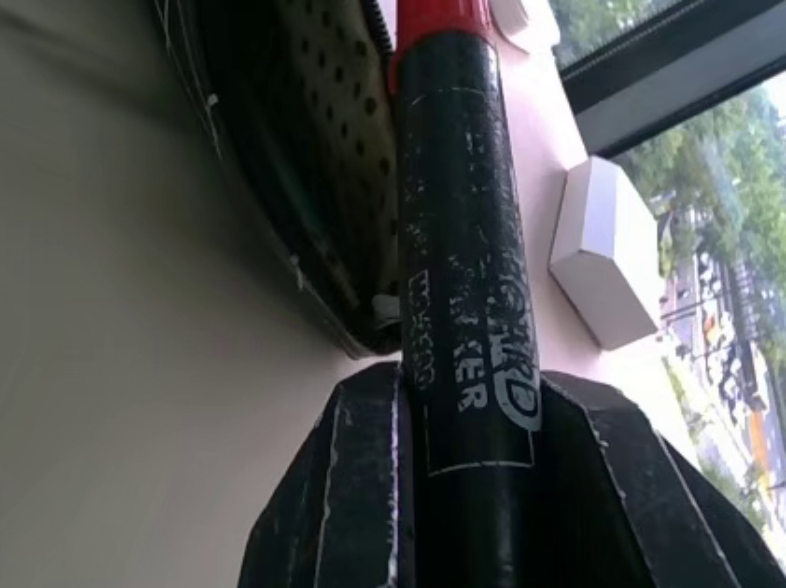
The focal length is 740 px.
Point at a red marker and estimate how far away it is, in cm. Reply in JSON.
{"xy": [462, 301], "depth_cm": 9.1}
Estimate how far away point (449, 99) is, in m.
0.109
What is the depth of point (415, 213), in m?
0.102
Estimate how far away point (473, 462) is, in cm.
7.9
